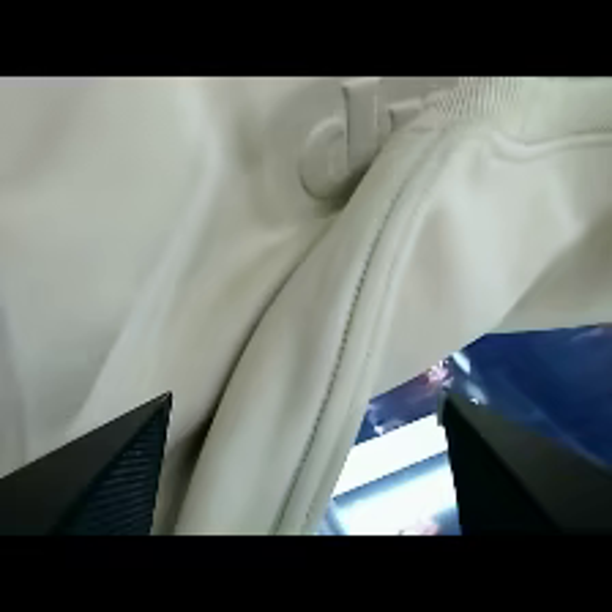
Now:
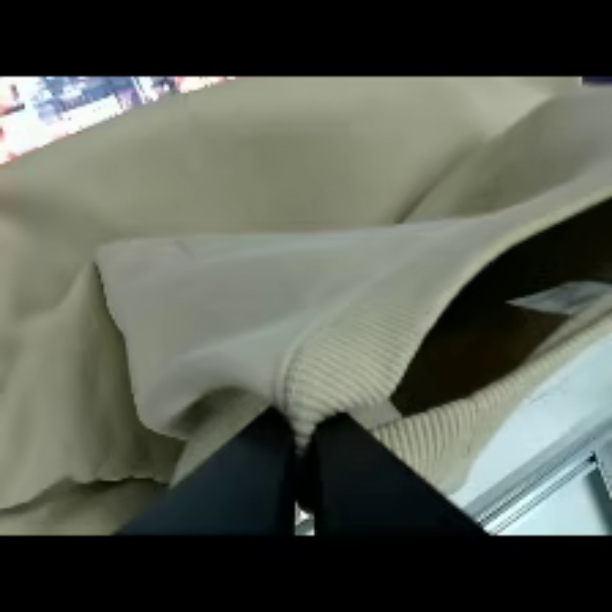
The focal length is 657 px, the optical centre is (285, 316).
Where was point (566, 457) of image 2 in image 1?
out of view
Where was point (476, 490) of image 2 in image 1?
out of view
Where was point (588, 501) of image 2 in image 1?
out of view
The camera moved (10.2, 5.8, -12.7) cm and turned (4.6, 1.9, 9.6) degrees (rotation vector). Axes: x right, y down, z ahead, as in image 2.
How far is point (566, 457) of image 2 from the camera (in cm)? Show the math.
Same point in image 1: out of view, so can't triangulate
Estimated depth ~ 54.4 cm
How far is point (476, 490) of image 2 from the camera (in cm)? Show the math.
Same point in image 1: out of view, so can't triangulate
Estimated depth ~ 52.3 cm
